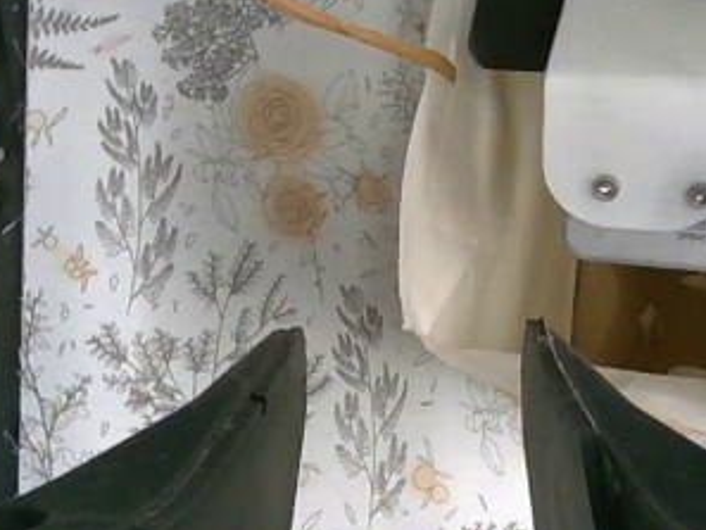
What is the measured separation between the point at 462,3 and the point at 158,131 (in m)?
0.198

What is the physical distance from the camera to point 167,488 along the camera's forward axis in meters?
0.087

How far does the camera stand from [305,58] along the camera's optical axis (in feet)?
1.445

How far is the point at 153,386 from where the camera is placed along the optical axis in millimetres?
407

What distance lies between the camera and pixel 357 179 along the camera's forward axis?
0.443 metres

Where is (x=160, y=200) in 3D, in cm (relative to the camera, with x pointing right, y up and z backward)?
(-8.3, 2.8, -41.5)

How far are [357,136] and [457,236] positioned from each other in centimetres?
19.4

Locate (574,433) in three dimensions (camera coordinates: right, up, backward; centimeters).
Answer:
(2.5, -1.9, -10.5)

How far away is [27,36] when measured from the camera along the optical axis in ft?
1.343

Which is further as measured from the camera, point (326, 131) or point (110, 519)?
point (326, 131)

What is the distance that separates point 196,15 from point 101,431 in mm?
188

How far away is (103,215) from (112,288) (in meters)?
0.032

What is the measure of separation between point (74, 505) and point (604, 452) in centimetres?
5.1

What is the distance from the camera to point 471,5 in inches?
10.23

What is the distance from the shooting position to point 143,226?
0.412m

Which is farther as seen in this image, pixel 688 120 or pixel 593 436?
pixel 688 120

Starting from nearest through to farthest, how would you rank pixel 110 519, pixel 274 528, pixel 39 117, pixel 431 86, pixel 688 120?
pixel 110 519, pixel 274 528, pixel 688 120, pixel 431 86, pixel 39 117

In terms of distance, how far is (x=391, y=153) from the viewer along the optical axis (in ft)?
1.475

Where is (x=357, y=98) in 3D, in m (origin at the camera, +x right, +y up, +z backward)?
(0.003, 0.080, -0.446)

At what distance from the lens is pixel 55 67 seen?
1.335 ft

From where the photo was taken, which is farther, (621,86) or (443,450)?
(443,450)

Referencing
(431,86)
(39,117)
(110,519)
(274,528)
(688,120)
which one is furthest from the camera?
(39,117)
